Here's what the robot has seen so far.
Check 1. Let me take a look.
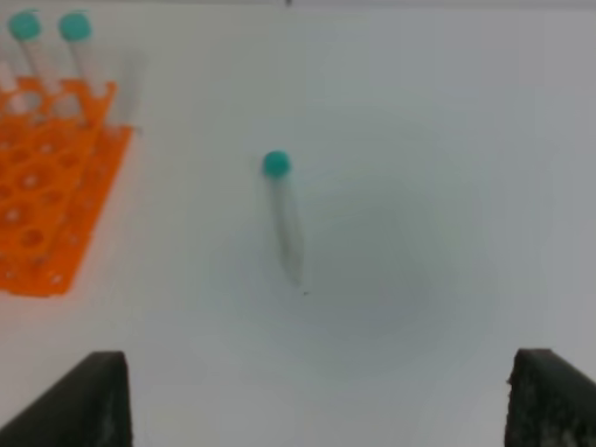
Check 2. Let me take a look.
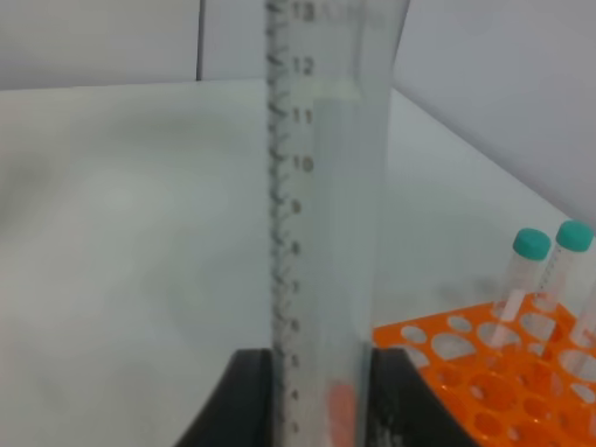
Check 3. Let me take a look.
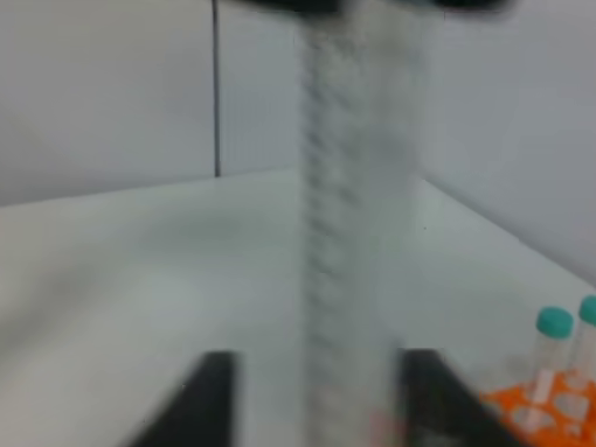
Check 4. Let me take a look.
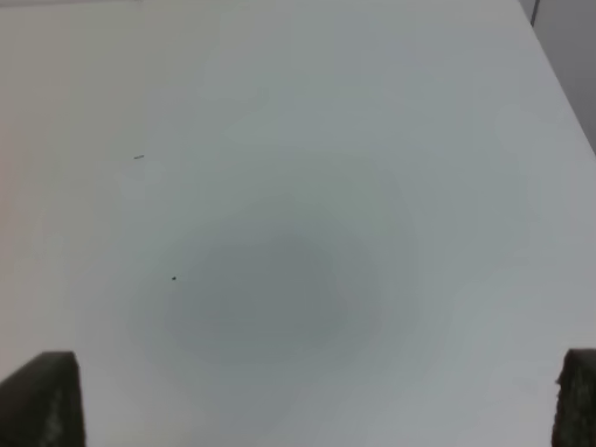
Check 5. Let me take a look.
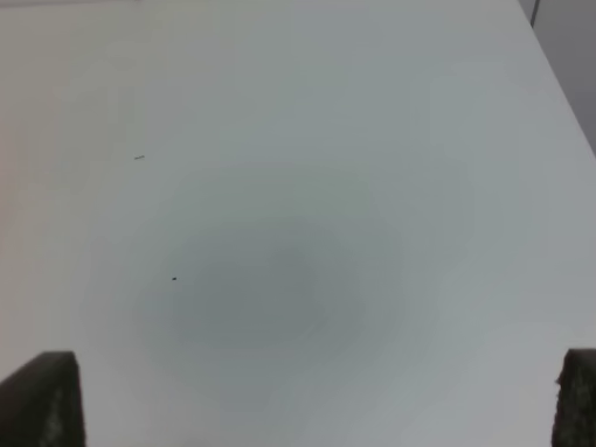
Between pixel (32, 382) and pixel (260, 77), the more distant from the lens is pixel (260, 77).
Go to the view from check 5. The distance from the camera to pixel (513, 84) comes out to 0.591 metres.
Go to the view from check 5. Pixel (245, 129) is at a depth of 0.560 metres.
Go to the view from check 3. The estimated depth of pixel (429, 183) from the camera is 0.936 metres.
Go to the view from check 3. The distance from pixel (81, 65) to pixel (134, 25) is 0.072 metres.
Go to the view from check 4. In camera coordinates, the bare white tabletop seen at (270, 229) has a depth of 0.486 metres.
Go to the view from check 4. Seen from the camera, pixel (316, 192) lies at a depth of 0.509 metres.
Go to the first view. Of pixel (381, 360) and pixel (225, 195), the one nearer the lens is pixel (381, 360).
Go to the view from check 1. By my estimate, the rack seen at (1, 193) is 0.490 metres from the camera.
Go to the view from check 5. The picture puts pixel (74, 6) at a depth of 0.679 metres.
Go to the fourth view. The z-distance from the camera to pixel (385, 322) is 0.431 metres.
